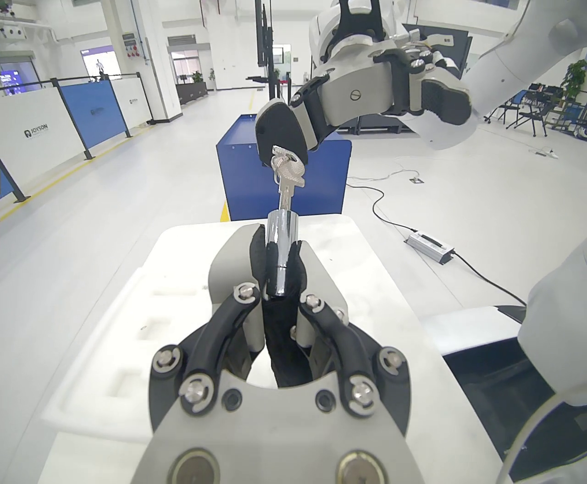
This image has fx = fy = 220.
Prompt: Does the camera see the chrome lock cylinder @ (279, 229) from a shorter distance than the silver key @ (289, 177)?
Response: yes

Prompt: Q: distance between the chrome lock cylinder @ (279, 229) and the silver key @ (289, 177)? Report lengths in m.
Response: about 0.04 m

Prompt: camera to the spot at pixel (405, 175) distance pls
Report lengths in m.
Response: about 2.52 m

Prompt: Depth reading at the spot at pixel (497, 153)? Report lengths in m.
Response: about 3.08 m

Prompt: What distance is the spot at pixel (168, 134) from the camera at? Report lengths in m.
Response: about 4.50 m

